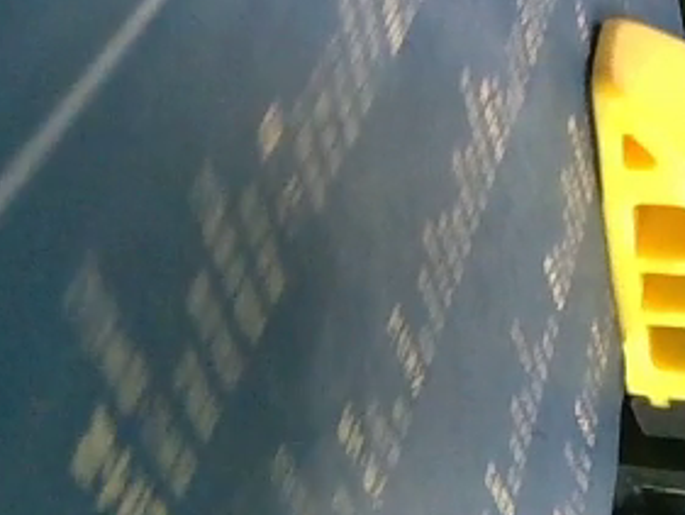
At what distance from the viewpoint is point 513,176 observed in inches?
4.58

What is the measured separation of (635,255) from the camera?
14.7 cm

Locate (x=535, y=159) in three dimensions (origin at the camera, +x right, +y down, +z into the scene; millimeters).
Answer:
(25, -13, 122)

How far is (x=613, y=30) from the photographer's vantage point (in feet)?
0.448

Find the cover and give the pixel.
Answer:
[196, 176]

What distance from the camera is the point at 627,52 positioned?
13.6cm

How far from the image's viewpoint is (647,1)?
16.0cm

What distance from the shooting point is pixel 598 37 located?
5.40 inches

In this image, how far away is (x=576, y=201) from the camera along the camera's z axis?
13.7 cm

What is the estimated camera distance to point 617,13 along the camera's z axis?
0.476ft
